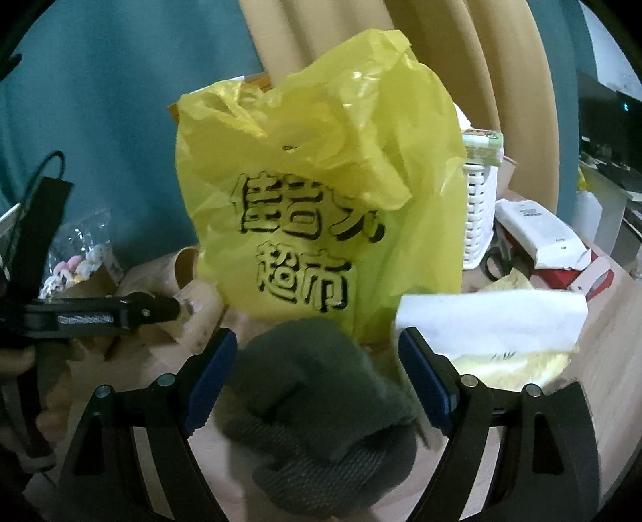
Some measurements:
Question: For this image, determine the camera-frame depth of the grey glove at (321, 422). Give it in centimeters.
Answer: 11cm or so.

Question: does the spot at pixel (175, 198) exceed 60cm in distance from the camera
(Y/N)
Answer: N

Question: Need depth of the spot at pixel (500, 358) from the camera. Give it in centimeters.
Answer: 10cm, roughly.

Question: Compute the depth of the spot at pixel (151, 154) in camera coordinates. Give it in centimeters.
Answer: Somewhere near 34cm.

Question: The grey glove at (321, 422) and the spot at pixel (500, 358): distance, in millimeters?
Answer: roughly 103mm

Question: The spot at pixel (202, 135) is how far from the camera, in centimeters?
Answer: Close to 17cm.

